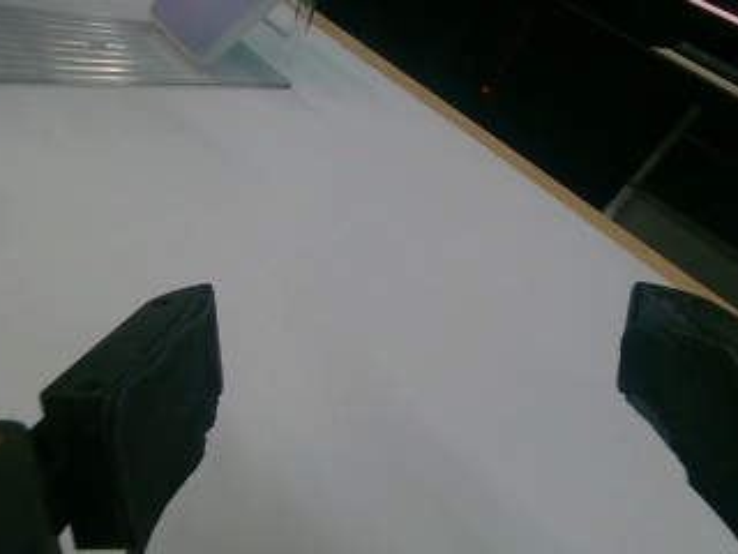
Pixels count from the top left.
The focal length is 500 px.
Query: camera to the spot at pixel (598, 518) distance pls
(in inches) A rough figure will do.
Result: roughly 8 inches
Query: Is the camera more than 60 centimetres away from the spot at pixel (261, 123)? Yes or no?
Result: no
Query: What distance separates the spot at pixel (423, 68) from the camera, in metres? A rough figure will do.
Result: roughly 1.53 metres
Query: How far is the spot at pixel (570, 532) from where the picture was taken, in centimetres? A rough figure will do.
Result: roughly 18 centimetres
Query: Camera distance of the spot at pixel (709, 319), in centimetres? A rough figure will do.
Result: roughly 8 centimetres
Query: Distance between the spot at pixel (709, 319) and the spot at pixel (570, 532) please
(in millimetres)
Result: roughly 137 millimetres
